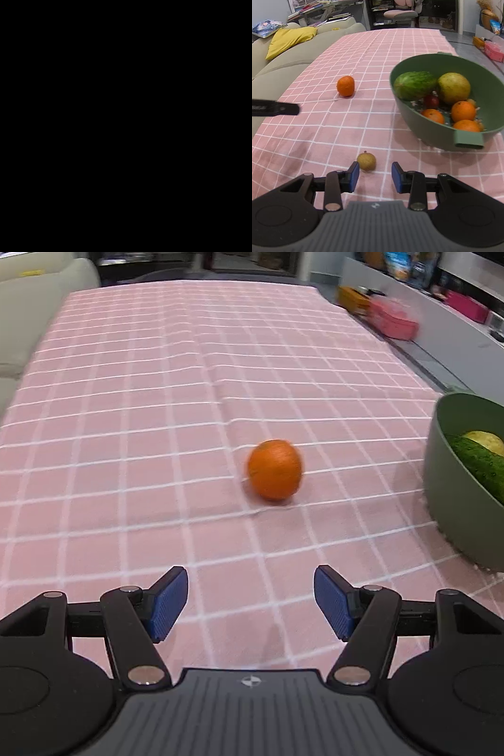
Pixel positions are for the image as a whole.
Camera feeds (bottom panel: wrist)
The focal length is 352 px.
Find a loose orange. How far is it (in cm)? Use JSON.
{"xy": [275, 470], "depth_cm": 26.2}
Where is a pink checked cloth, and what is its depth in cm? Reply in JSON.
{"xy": [155, 388], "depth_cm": 38.3}
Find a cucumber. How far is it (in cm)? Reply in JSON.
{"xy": [498, 475], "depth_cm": 20.3}
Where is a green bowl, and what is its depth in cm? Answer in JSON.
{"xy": [479, 533], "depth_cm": 22.6}
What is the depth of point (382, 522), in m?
0.284
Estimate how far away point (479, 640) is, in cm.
6.3
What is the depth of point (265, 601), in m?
0.224
